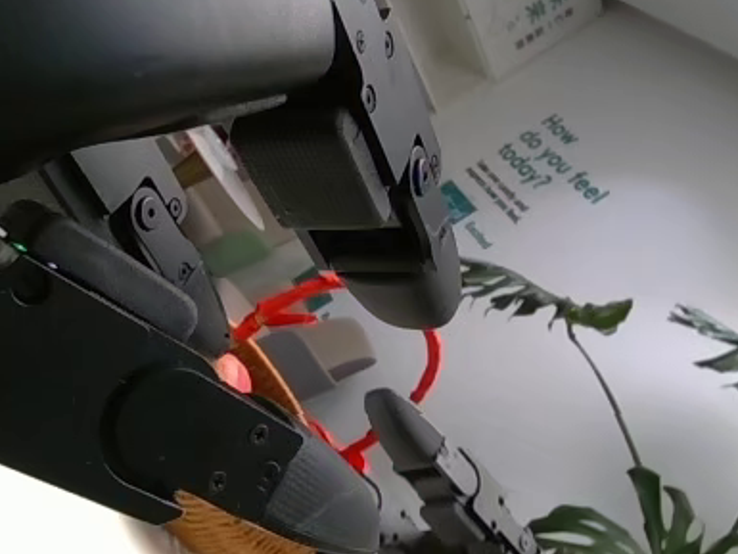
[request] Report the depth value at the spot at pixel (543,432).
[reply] approx. 2.96 m
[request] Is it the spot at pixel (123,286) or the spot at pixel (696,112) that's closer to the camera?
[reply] the spot at pixel (123,286)
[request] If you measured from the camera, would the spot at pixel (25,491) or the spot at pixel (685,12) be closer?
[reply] the spot at pixel (25,491)
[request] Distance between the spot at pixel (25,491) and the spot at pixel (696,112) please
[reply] approx. 3.74 m
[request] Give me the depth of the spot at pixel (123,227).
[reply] approx. 0.15 m
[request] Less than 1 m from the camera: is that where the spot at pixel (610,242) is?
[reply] no
